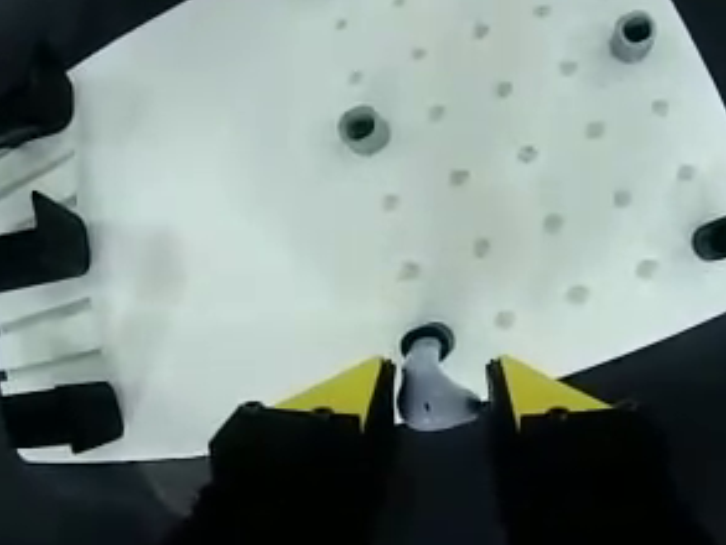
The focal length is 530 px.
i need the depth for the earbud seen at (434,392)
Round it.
Depth: 10cm.
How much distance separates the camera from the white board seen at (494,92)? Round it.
That's 14cm.
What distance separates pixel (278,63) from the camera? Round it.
The camera is 16cm from pixel (278,63).
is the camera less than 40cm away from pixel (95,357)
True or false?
true
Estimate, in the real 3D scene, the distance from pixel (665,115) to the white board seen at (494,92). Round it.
Roughly 5cm in a straight line.
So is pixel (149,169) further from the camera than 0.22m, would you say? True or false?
false
